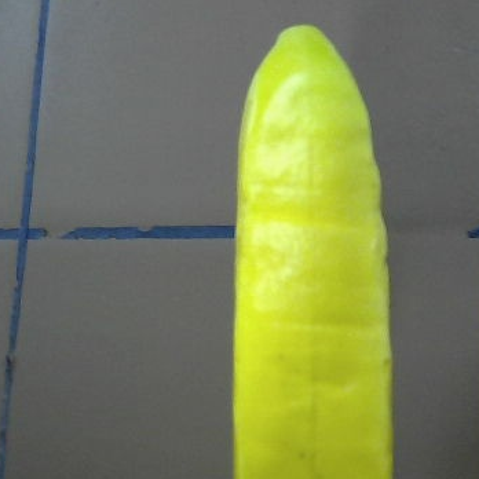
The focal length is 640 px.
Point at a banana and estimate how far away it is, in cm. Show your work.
Position in the image: (310, 339)
Endpoints: (236, 309), (388, 309)
Span in pixels = 388 - 236 = 152 px
Actual span ~ 3.4 cm
Distance = focal length * actual span / span in pixels = 640 * 3.4 / 152 = 14.3 cm
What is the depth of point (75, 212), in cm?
54.6
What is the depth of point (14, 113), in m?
0.595
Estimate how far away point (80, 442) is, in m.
0.512
